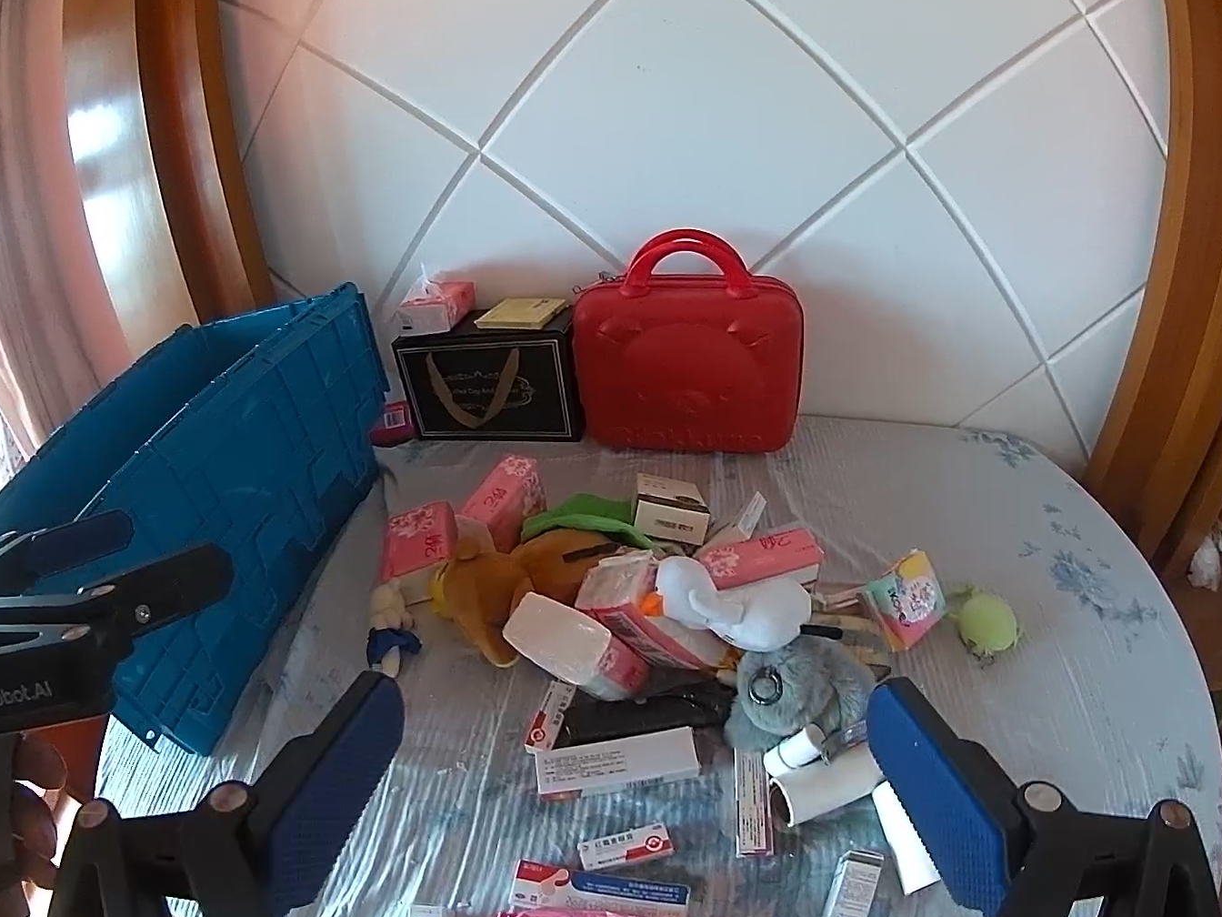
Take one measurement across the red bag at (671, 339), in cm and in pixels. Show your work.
Physical size ≈ 29.6 cm
Opposite edges: (573, 338), (803, 342)
Size in the image = √((803 − 573)² + (342 − 338)²) = 230 px
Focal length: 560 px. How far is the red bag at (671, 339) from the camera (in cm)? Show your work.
Distance = focal length × physical size ÷ size in the image = 560 × 29.6 ÷ 230 = 72.1 cm
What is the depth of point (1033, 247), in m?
0.61
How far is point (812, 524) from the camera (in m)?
0.68
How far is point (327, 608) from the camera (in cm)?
60.3
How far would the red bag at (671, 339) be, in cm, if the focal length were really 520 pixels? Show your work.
Distance = focal length × physical size ÷ size in the image = 520 × 29.6 ÷ 230 = 66.9 cm
